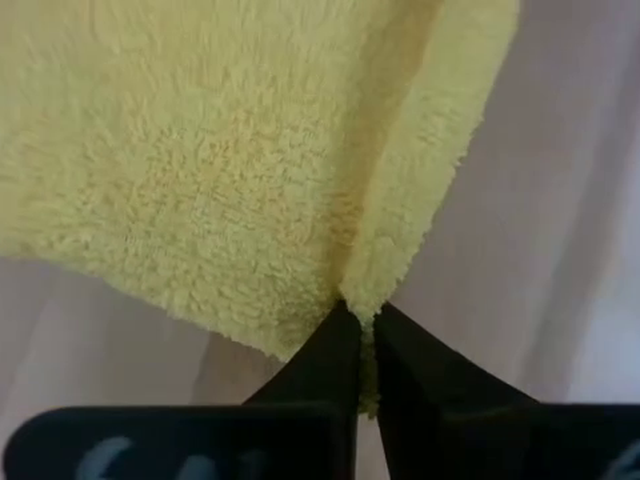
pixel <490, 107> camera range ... 12.3 centimetres
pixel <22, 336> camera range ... 11.1 centimetres
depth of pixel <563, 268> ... 12.6 centimetres
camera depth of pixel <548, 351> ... 12.6 centimetres
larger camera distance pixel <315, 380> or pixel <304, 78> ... pixel <304, 78>
